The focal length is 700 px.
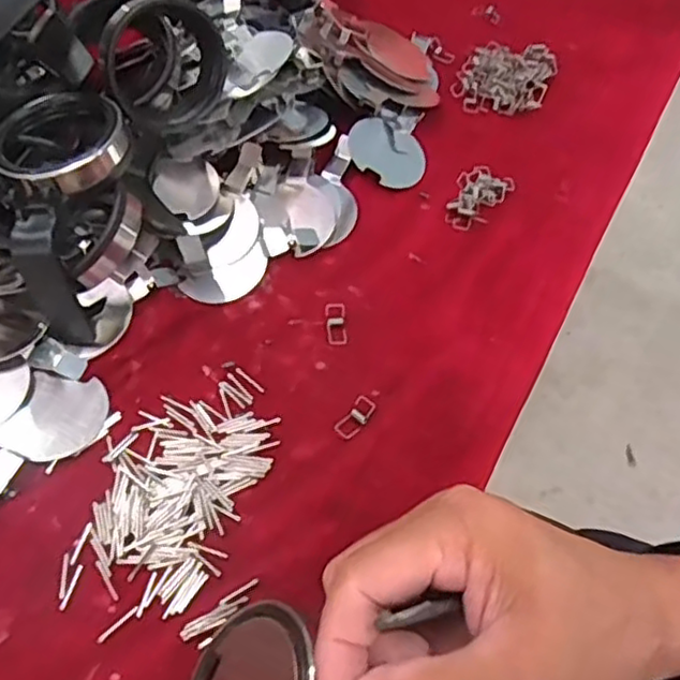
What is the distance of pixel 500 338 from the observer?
1.319 ft

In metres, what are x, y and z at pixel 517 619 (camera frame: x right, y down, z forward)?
(0.057, 0.089, 0.227)

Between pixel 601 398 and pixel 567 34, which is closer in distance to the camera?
pixel 567 34

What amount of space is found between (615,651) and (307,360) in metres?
0.211

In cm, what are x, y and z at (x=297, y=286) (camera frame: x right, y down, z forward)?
(-2.5, -3.2, 41.6)

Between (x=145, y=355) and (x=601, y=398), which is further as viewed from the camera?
(x=601, y=398)

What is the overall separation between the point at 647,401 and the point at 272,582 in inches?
41.57

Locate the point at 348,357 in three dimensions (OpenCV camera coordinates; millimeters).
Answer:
(4, 10, 392)

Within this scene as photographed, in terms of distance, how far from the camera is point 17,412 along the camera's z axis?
1.183 feet

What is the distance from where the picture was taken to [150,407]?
36.9 cm

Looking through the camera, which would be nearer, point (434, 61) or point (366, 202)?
point (366, 202)

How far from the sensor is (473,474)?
0.353 m

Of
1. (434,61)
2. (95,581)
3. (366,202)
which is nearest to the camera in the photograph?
(95,581)

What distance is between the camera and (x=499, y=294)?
419 mm

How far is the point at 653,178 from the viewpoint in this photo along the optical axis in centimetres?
147.8

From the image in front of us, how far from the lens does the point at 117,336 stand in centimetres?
39.7

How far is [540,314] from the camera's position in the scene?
0.414m

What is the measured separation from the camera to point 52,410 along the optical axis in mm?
362

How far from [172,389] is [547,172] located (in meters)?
0.286

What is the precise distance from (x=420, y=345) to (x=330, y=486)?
97 millimetres

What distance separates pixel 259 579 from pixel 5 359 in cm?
18.0

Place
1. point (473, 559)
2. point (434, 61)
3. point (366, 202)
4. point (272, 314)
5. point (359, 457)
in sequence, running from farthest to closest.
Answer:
point (434, 61) → point (366, 202) → point (272, 314) → point (359, 457) → point (473, 559)

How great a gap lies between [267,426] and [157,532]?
0.075 meters
